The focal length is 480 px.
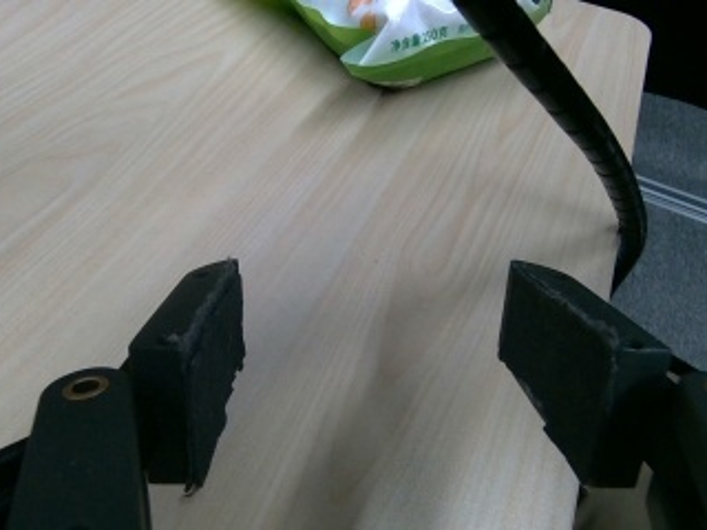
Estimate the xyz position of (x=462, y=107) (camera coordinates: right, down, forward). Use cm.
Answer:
(6.1, -8.9, 27.2)

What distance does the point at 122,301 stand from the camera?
6.91 inches

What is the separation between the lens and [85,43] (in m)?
0.271

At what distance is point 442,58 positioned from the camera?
257 mm

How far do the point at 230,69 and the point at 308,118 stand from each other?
6.1 centimetres

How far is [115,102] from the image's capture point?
0.243 metres

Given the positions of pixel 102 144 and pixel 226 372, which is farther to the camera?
pixel 102 144

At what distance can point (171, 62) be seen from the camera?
0.881 ft

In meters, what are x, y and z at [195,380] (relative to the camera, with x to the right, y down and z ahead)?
(-0.024, 0.018, 0.071)

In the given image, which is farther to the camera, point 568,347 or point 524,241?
point 524,241

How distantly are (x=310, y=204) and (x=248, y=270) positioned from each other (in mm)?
45

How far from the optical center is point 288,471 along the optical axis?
0.147 metres

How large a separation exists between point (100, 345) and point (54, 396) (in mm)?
113

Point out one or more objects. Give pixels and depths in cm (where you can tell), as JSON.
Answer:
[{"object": "green snack bag", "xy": [405, 27], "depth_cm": 23.5}, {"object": "black cable", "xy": [582, 122]}]

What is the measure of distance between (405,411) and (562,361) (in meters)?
0.089

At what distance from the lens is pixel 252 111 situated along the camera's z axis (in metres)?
0.250

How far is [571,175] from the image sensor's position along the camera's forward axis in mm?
246

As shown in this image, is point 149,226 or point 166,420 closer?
point 166,420
